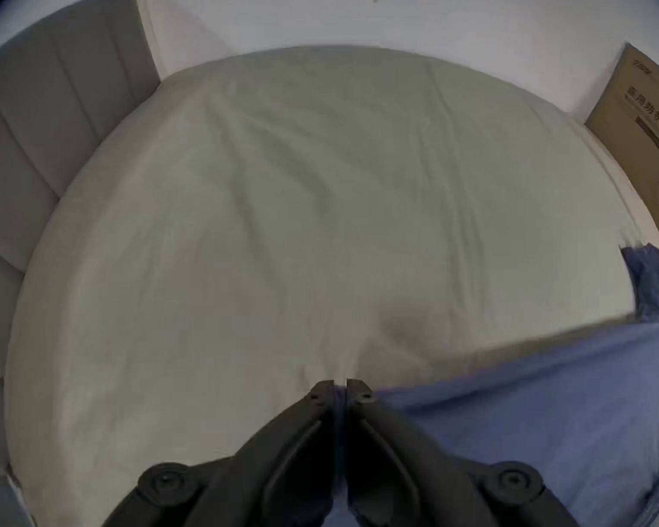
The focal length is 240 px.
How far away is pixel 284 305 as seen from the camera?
0.155 metres

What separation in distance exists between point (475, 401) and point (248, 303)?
0.548 ft

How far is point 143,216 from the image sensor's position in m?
0.197

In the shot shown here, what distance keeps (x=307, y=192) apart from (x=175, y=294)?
133 millimetres

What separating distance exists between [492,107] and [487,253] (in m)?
0.366

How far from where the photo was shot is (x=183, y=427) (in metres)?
0.115

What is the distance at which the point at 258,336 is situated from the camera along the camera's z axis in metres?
0.145

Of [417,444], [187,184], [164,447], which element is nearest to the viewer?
[417,444]

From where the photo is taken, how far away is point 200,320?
0.490 ft

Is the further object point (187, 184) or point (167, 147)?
point (167, 147)

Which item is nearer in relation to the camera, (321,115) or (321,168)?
(321,168)

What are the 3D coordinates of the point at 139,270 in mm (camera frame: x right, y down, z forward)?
(-161, 2, 169)

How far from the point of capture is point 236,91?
1.066ft

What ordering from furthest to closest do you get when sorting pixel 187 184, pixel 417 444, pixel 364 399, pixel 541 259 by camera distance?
pixel 187 184 > pixel 541 259 > pixel 364 399 > pixel 417 444

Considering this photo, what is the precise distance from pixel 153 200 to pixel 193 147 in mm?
87

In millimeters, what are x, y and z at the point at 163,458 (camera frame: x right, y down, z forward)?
(-114, 127, 102)

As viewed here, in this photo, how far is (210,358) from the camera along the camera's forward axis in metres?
0.138

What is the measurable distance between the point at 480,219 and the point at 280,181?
7.14 inches

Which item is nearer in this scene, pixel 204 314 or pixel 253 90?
pixel 204 314

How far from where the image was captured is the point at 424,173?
216mm

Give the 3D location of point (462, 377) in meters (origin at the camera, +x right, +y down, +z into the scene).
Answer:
(0.087, 0.073, 0.132)

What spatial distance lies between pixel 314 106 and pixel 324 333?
0.927ft

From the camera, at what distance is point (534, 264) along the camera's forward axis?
0.561 feet
